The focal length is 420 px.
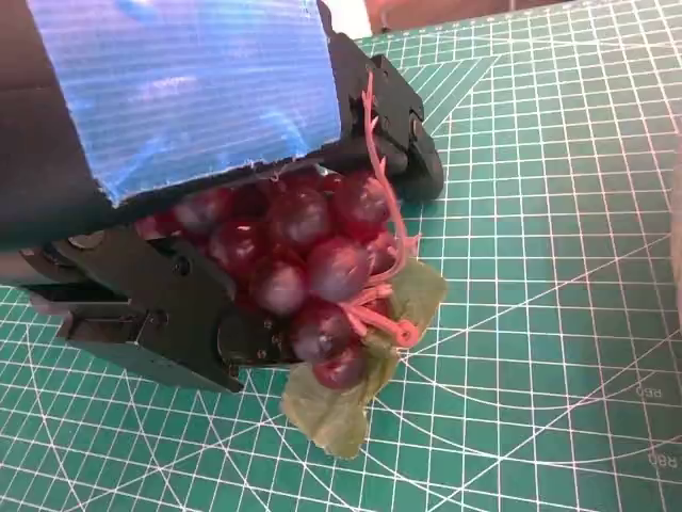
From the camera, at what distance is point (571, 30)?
0.217 meters

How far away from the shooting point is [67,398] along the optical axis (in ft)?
0.556

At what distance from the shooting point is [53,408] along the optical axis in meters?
0.169

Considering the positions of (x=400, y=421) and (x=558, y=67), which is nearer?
(x=400, y=421)

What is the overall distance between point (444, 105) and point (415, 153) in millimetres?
80

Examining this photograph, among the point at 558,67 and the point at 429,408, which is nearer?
the point at 429,408

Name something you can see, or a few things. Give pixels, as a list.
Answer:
- grapes (310, 277)

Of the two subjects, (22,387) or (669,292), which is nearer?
(669,292)

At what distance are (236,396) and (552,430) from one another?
10.3 cm

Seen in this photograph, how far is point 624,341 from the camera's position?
0.126 meters

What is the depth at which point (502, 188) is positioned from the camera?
0.562 feet

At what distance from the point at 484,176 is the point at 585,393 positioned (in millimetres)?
94

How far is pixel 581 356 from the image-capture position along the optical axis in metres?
0.127

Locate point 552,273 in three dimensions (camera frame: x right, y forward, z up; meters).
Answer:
(0.074, 0.145, -0.005)

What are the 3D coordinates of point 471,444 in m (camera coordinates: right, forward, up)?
(0.039, 0.121, -0.054)

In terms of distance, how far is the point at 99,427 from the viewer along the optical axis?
15.8cm

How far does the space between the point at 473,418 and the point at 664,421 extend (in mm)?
50

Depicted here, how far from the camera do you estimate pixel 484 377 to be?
5.16 inches
